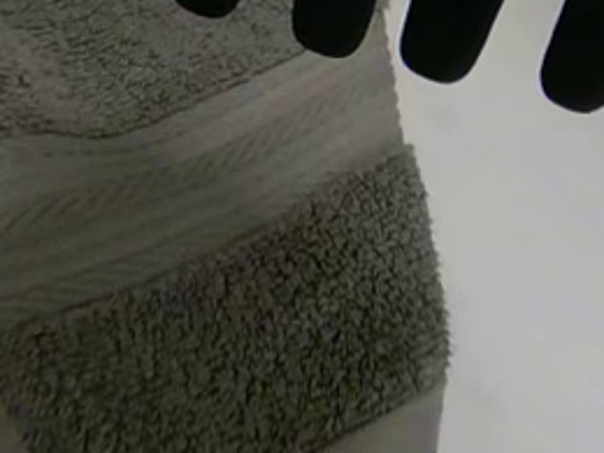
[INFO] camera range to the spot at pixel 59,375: 174 mm
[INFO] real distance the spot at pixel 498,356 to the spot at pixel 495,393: 17 mm
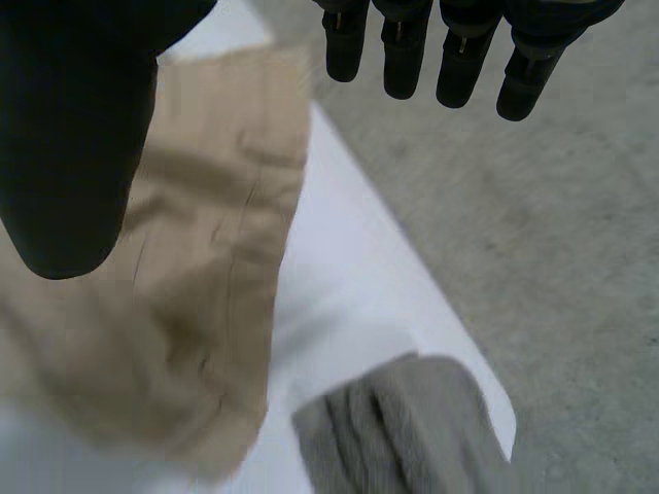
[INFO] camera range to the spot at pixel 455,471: 292 mm
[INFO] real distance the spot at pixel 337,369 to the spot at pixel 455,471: 124 mm
